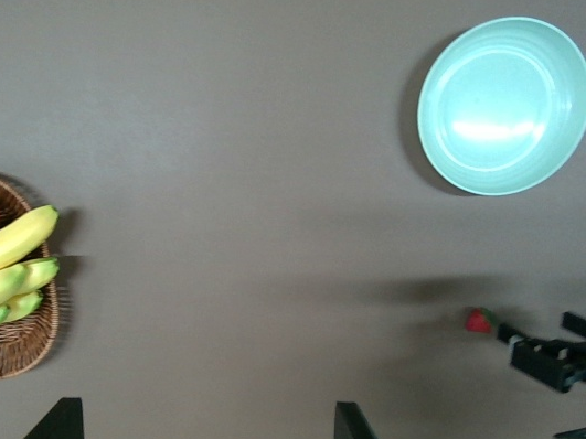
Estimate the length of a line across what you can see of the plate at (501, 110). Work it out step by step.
Real span: about 19.6 cm
Edge pixels: (501, 19), (501, 194)
Apparent span = 194 - 19 = 175 px
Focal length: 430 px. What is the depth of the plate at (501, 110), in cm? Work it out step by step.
Depth = focal length * real span / apparent span = 430 * 19.6 / 175 = 48.2 cm
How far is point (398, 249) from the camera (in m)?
0.56
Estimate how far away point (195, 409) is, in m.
0.61
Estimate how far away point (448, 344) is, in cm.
58.4
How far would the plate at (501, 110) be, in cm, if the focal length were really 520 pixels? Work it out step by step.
Depth = focal length * real span / apparent span = 520 * 19.6 / 175 = 58.2 cm
